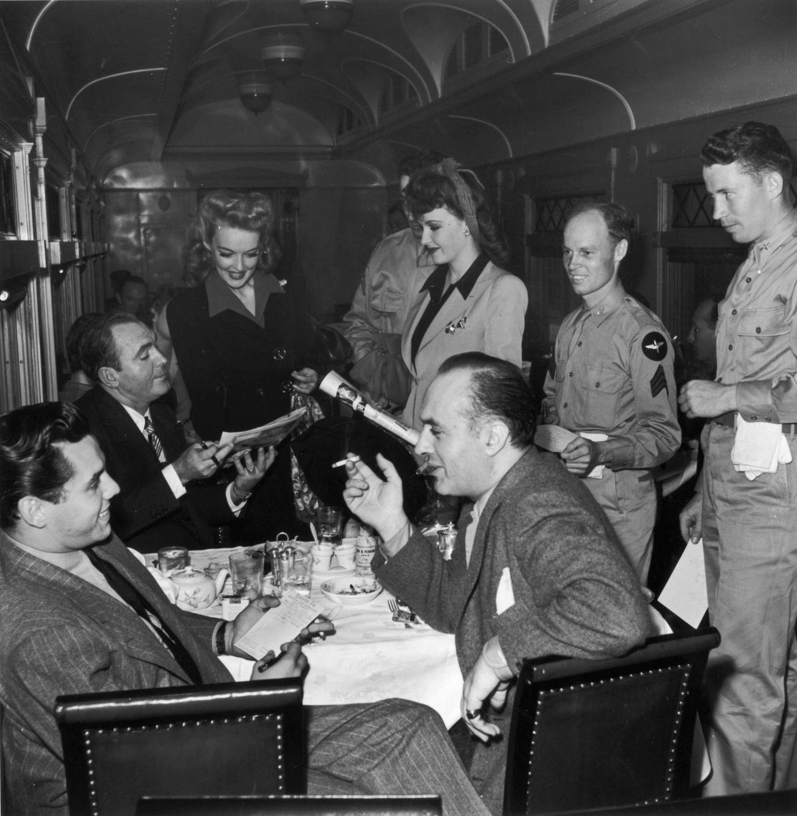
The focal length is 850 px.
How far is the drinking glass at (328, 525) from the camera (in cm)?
246.7
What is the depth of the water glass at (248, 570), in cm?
222.7
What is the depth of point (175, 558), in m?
2.322
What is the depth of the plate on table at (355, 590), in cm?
219.7
